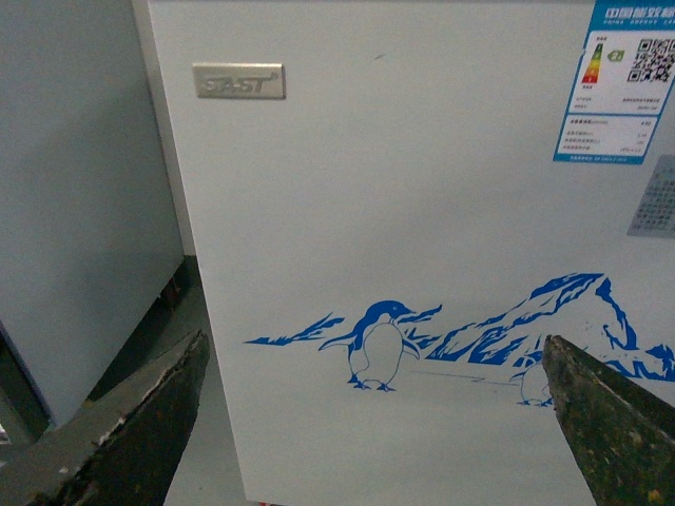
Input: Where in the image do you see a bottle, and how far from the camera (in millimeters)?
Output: This image doesn't seem to have a bottle in it.
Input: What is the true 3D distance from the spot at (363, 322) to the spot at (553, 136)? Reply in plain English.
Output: Roughly 233 millimetres in a straight line.
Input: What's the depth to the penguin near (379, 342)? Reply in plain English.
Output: Its depth is about 433 millimetres.
